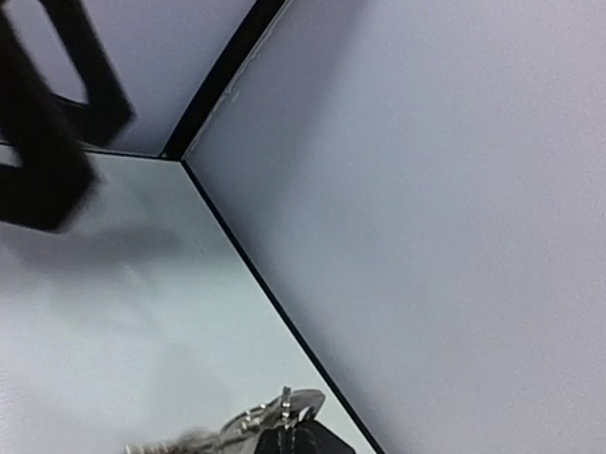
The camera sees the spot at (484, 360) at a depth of 53.2 cm.
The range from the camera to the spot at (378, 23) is 63.2 cm.
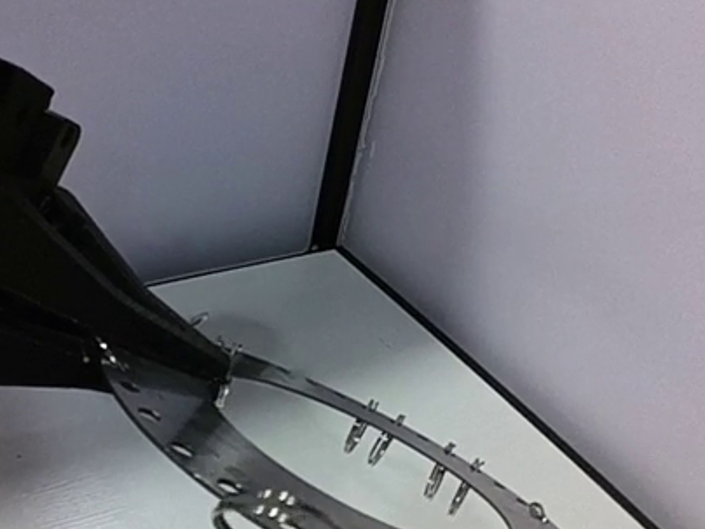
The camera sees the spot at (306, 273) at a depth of 80.7 cm.
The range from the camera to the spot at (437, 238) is 77.5 cm.
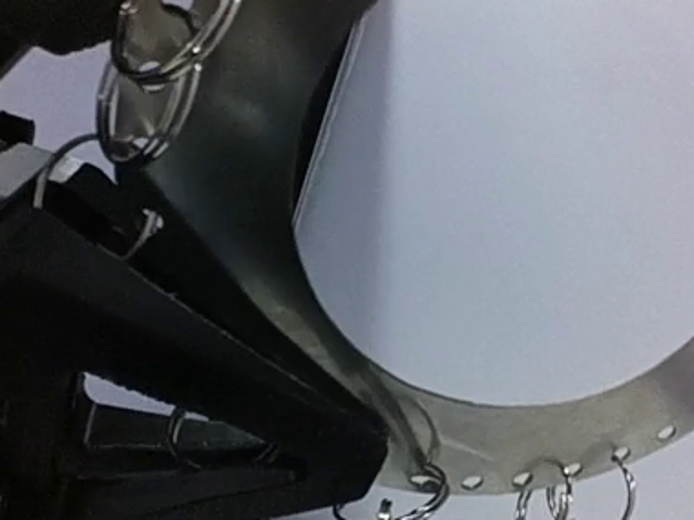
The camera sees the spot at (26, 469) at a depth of 9.2 cm.
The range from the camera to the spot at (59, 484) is 10.0 cm.
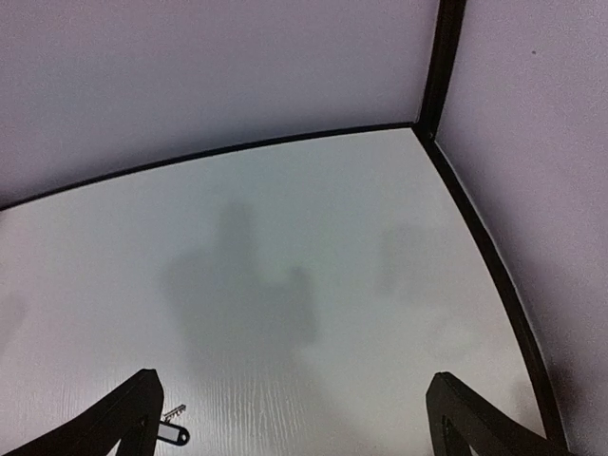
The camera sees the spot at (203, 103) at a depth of 47.2 cm.
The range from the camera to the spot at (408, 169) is 46.9 cm.
